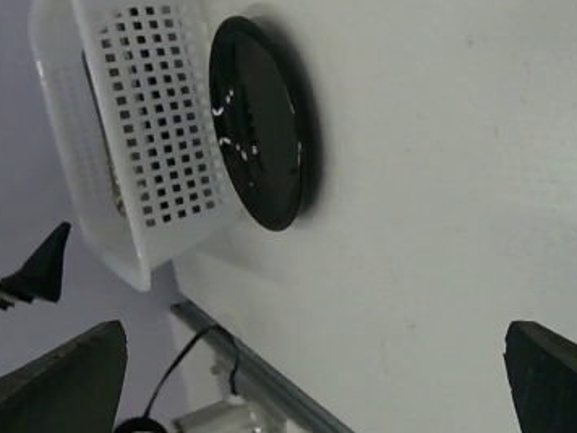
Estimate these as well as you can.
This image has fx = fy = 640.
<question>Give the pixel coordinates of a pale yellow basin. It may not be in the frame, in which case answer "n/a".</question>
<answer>n/a</answer>
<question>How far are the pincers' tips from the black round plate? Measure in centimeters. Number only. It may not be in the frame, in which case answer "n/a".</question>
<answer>31.8</answer>
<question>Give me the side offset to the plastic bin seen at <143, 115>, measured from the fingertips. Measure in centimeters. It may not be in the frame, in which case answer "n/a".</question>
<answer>left 12.8</answer>
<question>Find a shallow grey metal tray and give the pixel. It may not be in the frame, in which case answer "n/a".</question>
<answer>n/a</answer>
